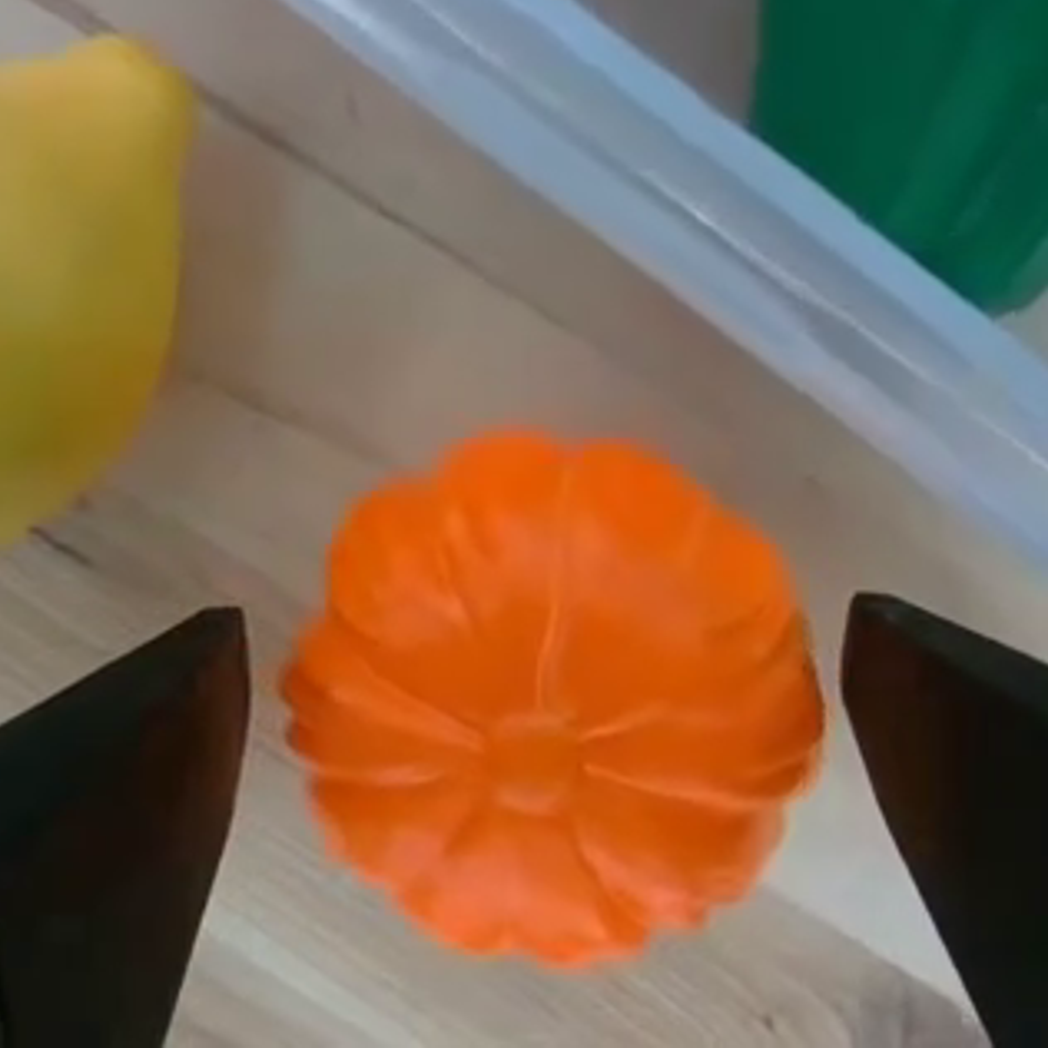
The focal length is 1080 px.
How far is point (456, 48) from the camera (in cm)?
11.8
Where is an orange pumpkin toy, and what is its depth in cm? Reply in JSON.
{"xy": [552, 694], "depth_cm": 9.3}
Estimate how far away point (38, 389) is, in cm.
9.5
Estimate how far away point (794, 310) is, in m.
0.118
